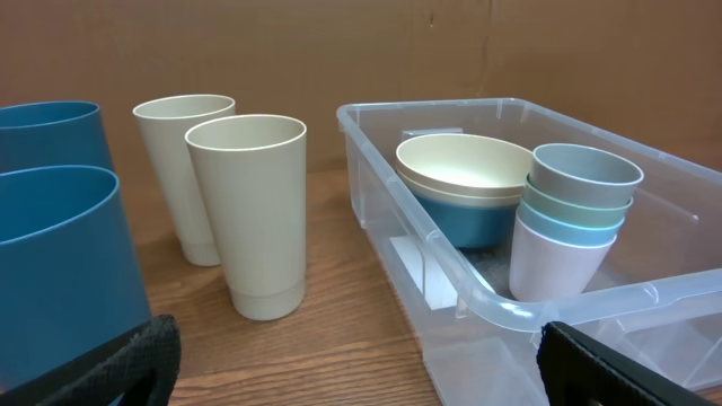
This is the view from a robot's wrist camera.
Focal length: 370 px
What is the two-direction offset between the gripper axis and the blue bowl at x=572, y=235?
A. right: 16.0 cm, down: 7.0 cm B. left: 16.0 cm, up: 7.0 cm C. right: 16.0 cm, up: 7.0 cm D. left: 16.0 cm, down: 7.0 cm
A. right: 16.0 cm, down: 7.0 cm
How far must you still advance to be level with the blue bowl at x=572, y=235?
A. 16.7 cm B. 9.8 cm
A. 16.7 cm
